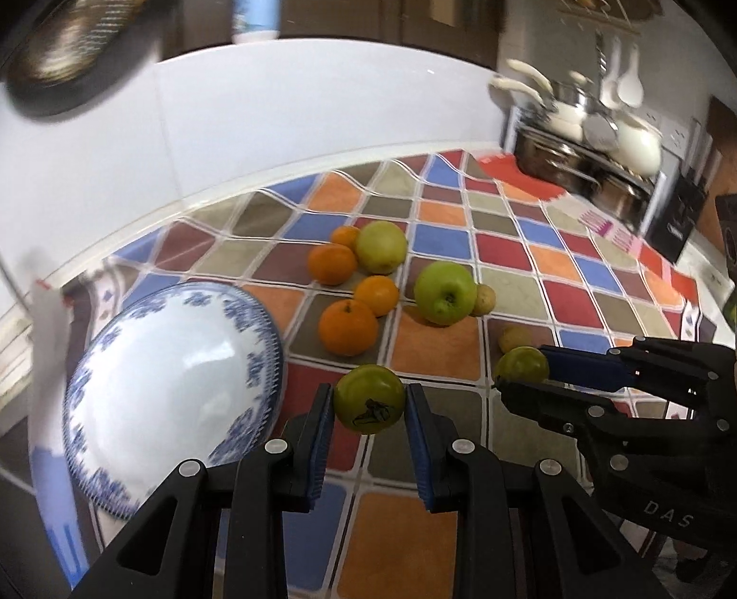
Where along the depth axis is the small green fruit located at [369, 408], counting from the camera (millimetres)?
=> Roughly 109 mm.
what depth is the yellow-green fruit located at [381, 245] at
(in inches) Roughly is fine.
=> Maybe 10 in.
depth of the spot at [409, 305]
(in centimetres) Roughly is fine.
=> Depth: 25 cm.
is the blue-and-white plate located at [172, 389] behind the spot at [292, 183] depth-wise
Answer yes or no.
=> no
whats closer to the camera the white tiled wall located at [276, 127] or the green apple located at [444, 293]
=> I'd say the green apple.
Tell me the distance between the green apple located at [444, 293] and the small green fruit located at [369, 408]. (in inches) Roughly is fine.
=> That's roughly 5 in.
